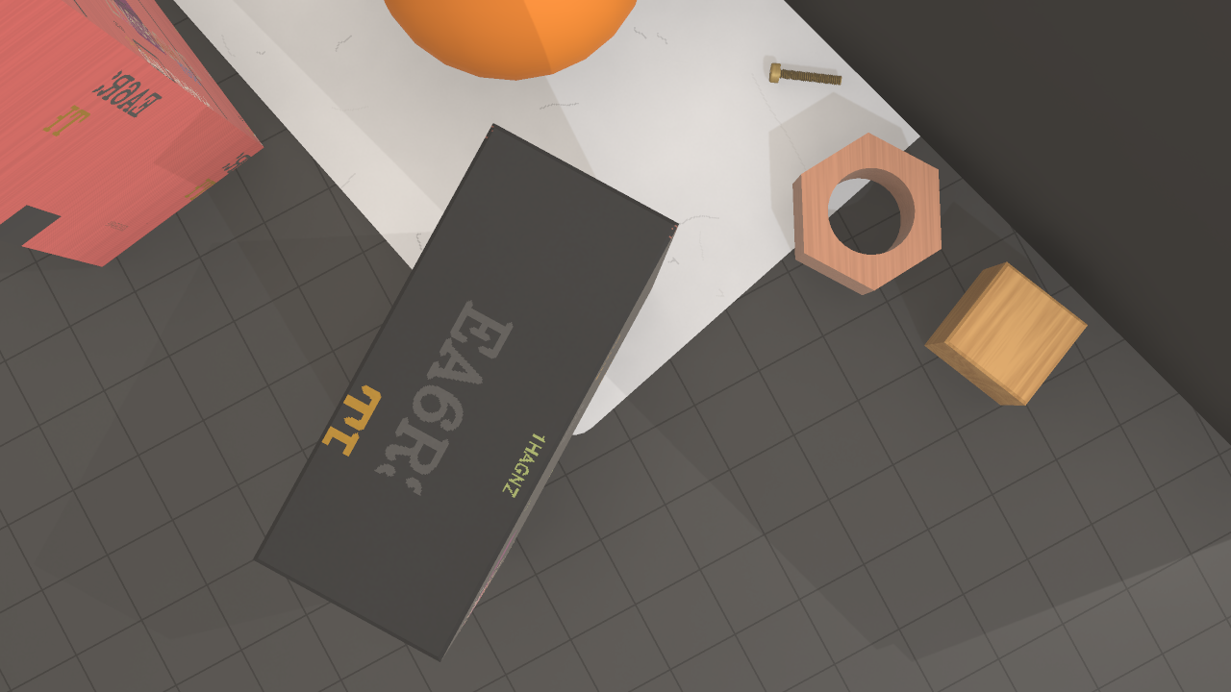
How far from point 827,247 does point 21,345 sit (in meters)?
0.235

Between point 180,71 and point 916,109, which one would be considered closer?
point 180,71

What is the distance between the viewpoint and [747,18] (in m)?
0.447

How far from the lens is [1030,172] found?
0.395 meters

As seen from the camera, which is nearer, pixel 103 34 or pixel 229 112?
pixel 103 34

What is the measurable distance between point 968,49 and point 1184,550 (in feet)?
0.573

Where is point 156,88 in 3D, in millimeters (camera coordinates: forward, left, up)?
(349, 105, 59)

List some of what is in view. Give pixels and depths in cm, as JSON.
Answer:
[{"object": "nut", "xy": [910, 199], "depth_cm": 42.9}, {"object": "cube", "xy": [1006, 334], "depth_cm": 41.7}]

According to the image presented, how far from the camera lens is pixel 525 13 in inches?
15.20

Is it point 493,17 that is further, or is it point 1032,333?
point 1032,333

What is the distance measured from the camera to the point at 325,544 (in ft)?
0.895

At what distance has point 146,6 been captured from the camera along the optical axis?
414mm

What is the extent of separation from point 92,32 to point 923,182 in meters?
0.228

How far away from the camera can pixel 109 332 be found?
0.444 meters

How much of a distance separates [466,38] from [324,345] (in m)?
0.105

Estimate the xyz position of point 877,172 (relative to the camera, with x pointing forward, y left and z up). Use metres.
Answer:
(0.432, -0.074, 0.049)

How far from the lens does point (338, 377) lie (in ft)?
1.457

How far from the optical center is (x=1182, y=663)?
44.3cm
